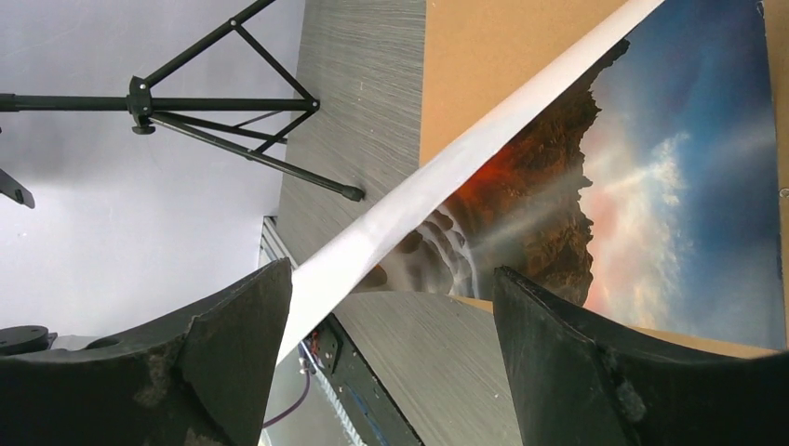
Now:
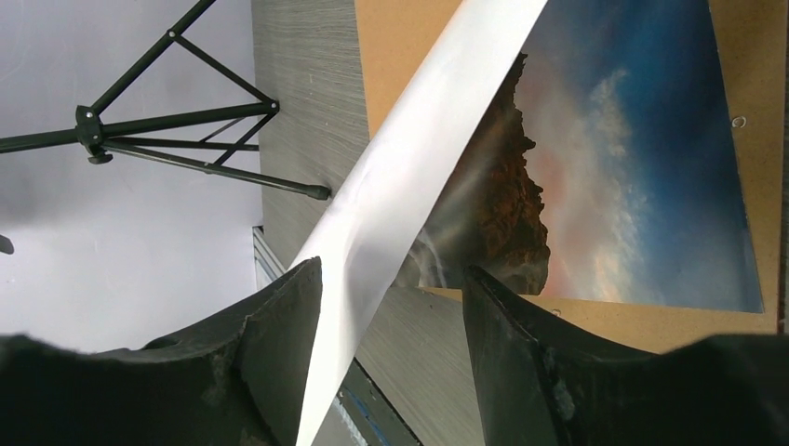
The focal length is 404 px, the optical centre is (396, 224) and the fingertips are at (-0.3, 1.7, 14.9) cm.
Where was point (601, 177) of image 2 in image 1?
[652, 220]
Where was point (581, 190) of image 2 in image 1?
[631, 229]
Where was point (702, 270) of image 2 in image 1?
[735, 310]
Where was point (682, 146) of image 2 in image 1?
[731, 204]
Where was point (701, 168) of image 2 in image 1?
[746, 225]
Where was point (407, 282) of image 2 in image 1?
[437, 289]
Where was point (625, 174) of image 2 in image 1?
[676, 220]
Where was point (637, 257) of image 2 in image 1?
[677, 292]
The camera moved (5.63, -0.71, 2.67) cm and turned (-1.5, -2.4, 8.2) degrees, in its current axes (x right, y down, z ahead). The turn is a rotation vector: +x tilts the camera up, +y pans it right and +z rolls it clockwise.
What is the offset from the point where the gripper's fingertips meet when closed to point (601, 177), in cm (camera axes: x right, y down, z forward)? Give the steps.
Match in image 1: (652, 220)
Lens distortion: small
Without the rotation = (652, 220) rotated by (1.5, 2.4, -8.2) degrees = (673, 170)
Disparity in x = 673 - 601 = 72 px
Pixels from centre = 673 - 396 = 277 px
Depth = (focal length · move right - pixels from centre · move ahead) / disparity = (404 · 5.63 - 277 · 2.67) / 72 = (2274.52 - 739.59) / 72 = 1534.93 / 72 = 21.3 cm
Right of the camera = (x - centre x) · depth / focal length = (601 - 396) · 21.3 / 404 = 10.8 cm
Down from the camera = (y - centre y) · depth / focal length = (177 - 224) · 21.3 / 404 = -2.5 cm
From the fingertips = (right, down, depth) - fingertips = (10.8, -2.5, 21.3) - (-0.3, 1.7, 14.9) = (11.1, -4.2, 6.4) cm
Between the fingers? no
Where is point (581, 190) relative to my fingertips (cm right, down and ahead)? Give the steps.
Match in image 1: (631, 229)
Lens distortion: small
Without the rotation = (631, 229) rotated by (1.5, 2.4, -8.2) degrees = (652, 183)
Disparity in x = 652 - 581 = 71 px
Pixels from centre = 652 - 396 = 256 px
Depth = (focal length · move right - pixels from centre · move ahead) / disparity = (404 · 5.63 - 256 · 2.67) / 71 = (2274.52 - 683.52) / 71 = 1591 / 71 = 22.4 cm
Right of the camera = (x - centre x) · depth / focal length = (581 - 396) · 22.4 / 404 = 10.3 cm
Down from the camera = (y - centre y) · depth / focal length = (190 - 224) · 22.4 / 404 = -1.9 cm
From the fingertips = (right, down, depth) - fingertips = (10.3, -1.9, 22.4) - (-0.3, 1.7, 14.9) = (10.6, -3.6, 7.5) cm
Between the fingers? no
